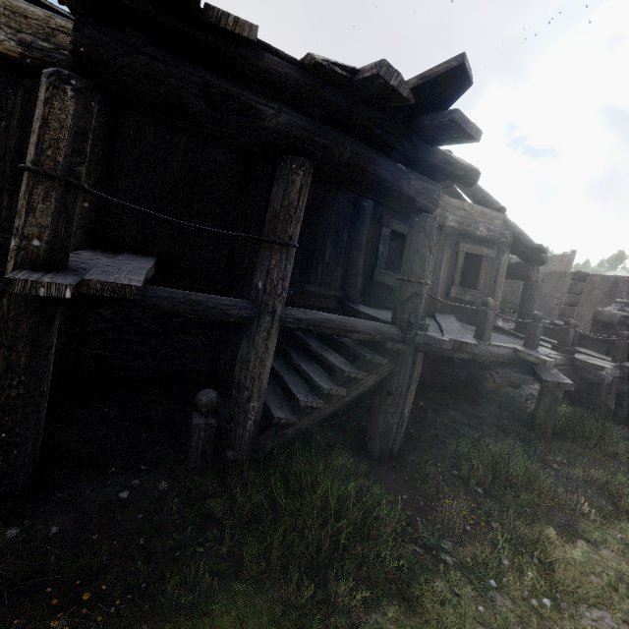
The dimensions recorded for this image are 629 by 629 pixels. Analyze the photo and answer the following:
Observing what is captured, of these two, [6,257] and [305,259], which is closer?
[6,257]

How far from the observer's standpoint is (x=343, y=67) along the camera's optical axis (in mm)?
3205

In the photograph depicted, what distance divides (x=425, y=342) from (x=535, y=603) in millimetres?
2865

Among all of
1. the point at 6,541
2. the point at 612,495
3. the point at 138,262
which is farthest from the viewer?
the point at 612,495

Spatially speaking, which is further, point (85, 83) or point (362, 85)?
point (362, 85)

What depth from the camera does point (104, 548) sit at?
8.95ft

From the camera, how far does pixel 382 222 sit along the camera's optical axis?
276 inches

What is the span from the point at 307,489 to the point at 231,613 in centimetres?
116

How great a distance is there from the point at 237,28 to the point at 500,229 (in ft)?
26.5

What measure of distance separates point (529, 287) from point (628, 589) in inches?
323

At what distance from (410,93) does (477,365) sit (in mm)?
4999

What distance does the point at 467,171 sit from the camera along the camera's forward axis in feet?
15.3

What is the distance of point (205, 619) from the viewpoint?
2398 millimetres

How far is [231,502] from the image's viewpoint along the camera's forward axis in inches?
135

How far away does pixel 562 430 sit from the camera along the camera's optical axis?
24.4 feet

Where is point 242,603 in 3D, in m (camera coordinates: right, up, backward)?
(-0.60, -2.39, -2.59)

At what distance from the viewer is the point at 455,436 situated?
6.26 m

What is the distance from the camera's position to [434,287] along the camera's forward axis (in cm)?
798

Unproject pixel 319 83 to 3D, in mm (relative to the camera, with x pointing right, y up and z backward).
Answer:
(60, 2550, -3465)

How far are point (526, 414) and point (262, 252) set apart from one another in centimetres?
817

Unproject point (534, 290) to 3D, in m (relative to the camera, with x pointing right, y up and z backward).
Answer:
(6.82, 0.75, -9.77)

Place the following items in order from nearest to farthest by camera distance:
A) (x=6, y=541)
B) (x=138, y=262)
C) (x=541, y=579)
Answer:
(x=6, y=541)
(x=541, y=579)
(x=138, y=262)

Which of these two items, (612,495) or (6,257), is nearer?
(6,257)
